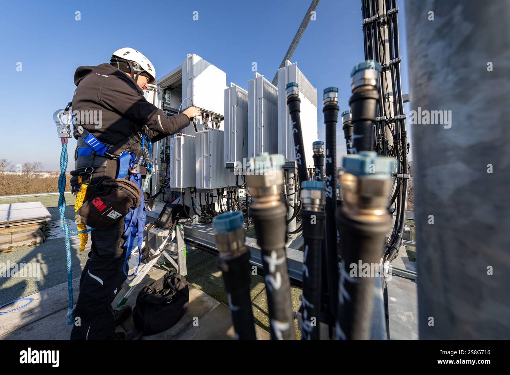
Prompt: I'd like to know the distance between the black tool pouch seen at 108,202 and the black duffel bag seen at 161,303. No need to be exact.
Response: 0.8 meters

Prompt: Tell me the distance from the viewpoint to the black work trousers. No need to be exact.
Response: 1.3 meters

Prompt: the depth at the spot at pixel 483,173? No need to be exact.
Response: 0.4 meters

Prompt: Let me know the depth of the spot at pixel 115,170. No need to be exact.
Response: 1.4 meters

Prompt: Of the black duffel bag and the black tool pouch, is the latter farther from the camera? Reply YES or NO.
Response: NO

Prompt: How far apart, point to point, are the black work trousers seen at 100,284 and the blue climbing rope seen at 66,227? No need to be exact.
Response: 0.4 meters

Prompt: Going by depth from the camera, is the spot at pixel 451,93 the nearer one relative to the blue climbing rope seen at 66,227? Reply YES or NO.
Response: YES

Prompt: Can you tell how far the spot at pixel 116,165 is from the camera? No need to be exact.
Response: 1.4 meters

